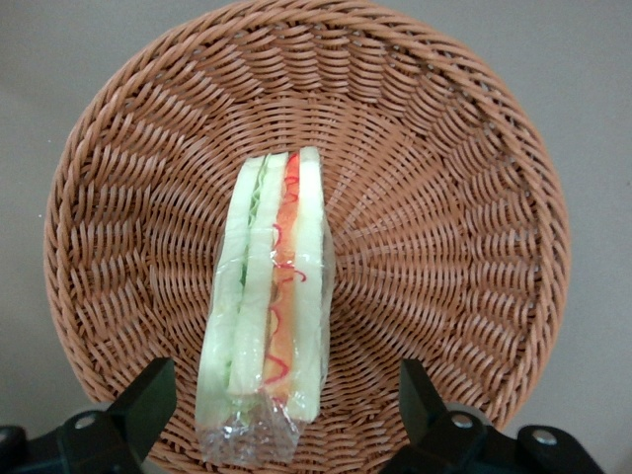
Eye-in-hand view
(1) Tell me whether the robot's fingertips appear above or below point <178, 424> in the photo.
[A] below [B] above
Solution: [B]
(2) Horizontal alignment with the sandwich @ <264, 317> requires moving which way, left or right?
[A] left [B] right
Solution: [A]
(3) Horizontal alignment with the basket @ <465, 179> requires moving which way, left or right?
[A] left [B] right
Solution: [B]
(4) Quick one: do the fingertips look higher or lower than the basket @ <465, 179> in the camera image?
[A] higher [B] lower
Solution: [B]
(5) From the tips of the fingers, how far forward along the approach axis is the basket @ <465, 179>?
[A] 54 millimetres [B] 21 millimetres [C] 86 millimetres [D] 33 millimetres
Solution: [C]
